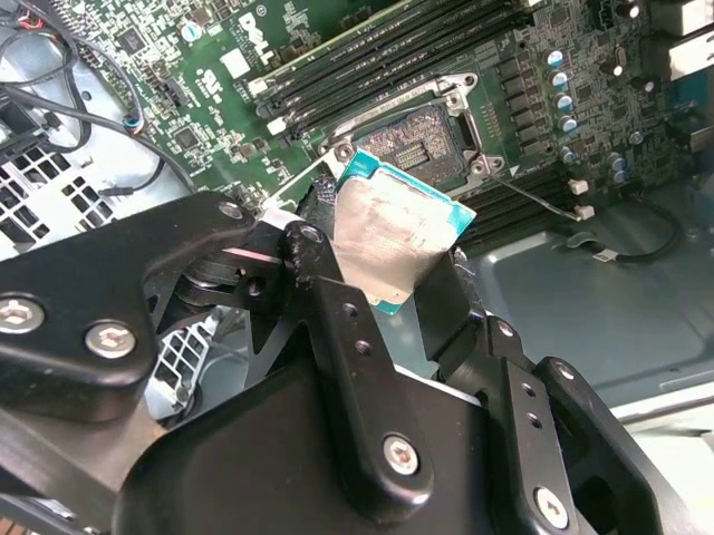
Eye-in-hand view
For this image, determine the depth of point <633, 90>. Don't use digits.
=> Twenty-five centimetres
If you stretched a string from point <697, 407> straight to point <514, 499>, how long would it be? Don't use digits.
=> Seventeen centimetres
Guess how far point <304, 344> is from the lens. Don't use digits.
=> Nine centimetres
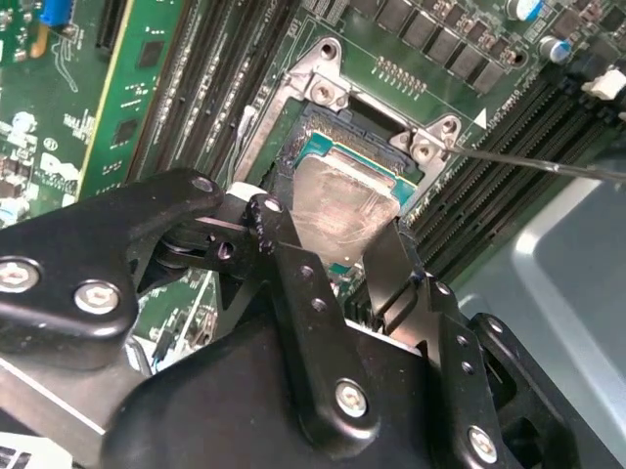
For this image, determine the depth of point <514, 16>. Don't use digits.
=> Thirteen centimetres
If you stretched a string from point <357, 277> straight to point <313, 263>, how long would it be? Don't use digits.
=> Eleven centimetres
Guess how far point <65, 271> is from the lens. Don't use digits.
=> Six centimetres
